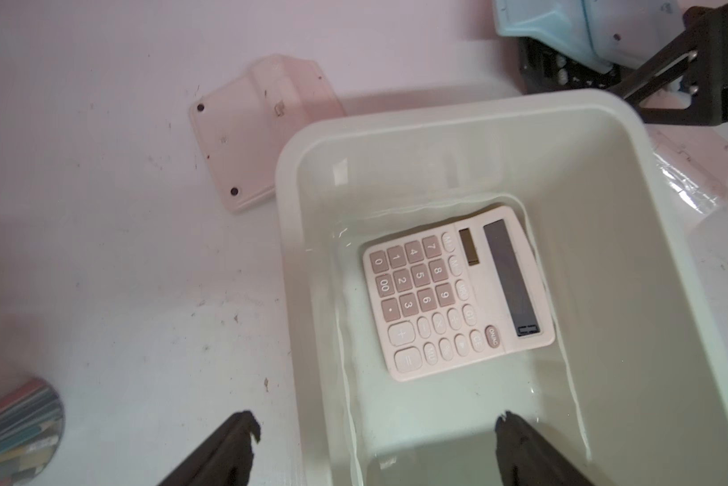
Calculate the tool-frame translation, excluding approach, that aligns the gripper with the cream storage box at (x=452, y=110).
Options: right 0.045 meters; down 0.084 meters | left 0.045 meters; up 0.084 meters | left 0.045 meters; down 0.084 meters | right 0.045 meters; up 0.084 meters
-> right 0.045 meters; up 0.084 meters
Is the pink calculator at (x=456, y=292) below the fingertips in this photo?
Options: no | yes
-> no
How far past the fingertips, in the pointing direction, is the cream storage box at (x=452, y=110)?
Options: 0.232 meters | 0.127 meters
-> 0.127 meters
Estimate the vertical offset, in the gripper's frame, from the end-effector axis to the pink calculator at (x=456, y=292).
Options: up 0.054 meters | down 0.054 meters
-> down 0.054 meters
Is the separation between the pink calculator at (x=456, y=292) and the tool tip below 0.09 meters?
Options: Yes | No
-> No
